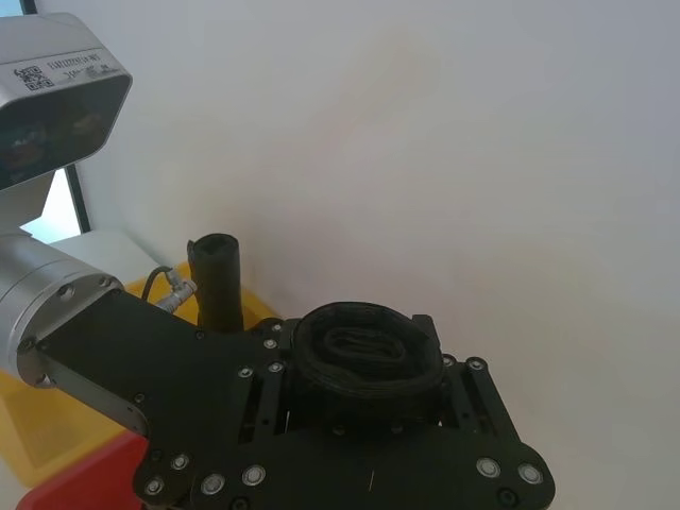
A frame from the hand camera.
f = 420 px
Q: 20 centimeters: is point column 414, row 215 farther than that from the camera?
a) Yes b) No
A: a
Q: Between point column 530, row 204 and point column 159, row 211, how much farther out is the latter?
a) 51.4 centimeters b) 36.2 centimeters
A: b
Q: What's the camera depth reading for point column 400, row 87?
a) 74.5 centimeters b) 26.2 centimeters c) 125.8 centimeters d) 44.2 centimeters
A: b
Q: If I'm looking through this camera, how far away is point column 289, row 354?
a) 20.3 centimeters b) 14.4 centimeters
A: b
